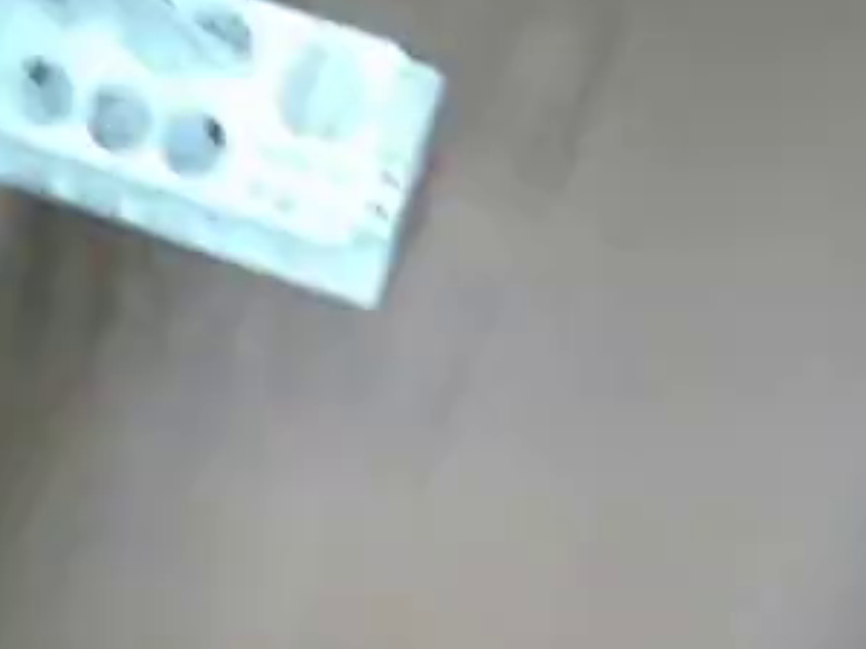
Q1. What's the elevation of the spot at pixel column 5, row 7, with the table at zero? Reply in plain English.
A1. Its height is 0.093 meters.

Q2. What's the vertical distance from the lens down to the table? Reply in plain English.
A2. It's 0.466 meters up.

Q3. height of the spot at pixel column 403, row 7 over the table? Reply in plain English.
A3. It's 0.000 meters up.

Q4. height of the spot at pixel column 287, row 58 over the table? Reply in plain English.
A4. Its height is 0.093 meters.

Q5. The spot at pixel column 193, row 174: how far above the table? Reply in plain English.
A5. Its height is 0.092 meters.

